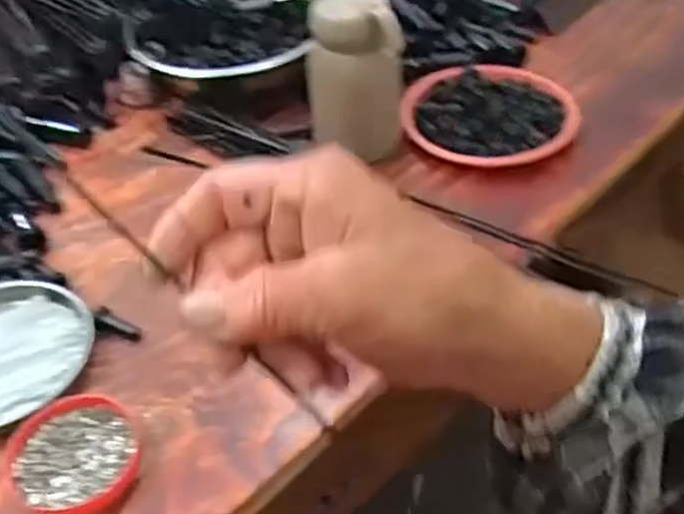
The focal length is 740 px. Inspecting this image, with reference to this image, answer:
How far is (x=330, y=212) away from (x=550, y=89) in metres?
0.551

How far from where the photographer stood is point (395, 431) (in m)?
1.290

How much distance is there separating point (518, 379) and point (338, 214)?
0.088 meters

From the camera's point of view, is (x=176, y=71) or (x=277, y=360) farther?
(x=176, y=71)

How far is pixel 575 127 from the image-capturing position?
0.695 meters

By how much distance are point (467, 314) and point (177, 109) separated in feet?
1.969

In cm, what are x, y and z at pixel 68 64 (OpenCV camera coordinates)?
(-27.8, -19.5, 75.5)

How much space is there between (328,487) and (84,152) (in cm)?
80.8

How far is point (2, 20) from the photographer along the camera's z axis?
0.837 meters

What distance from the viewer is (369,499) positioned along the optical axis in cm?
129.1

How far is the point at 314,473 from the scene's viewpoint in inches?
51.40

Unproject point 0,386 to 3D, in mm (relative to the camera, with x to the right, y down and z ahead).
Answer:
(-239, 90, 513)

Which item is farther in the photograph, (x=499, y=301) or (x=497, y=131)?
(x=497, y=131)

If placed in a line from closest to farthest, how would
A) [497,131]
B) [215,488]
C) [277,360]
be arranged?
[277,360], [215,488], [497,131]

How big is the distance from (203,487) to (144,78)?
1.547 ft

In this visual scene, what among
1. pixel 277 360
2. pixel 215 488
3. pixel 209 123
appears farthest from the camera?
pixel 209 123

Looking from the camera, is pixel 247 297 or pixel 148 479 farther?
pixel 148 479

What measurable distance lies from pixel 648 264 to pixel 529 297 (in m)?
1.464

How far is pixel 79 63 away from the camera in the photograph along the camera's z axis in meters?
0.755

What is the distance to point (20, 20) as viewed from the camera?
0.829 meters

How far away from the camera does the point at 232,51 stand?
0.779 meters

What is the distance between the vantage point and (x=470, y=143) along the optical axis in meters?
0.675

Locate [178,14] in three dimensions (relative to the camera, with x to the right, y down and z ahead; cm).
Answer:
(-17.1, -25.3, 78.0)
